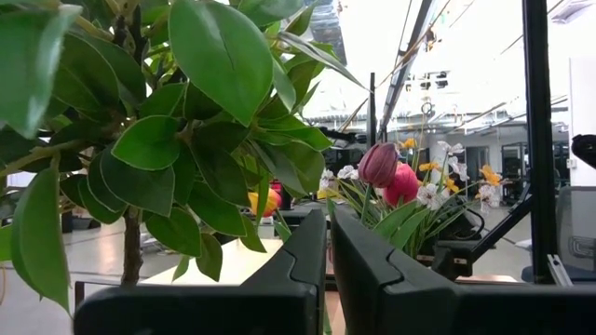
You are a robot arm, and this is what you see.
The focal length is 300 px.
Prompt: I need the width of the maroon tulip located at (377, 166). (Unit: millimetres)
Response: Close to 37 millimetres.

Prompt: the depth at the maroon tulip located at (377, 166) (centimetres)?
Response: That's 31 centimetres.

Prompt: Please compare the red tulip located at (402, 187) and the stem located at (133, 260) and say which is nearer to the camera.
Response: It looks like the stem is nearer.

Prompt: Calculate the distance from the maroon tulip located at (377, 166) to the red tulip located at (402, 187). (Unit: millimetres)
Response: It's about 39 millimetres.

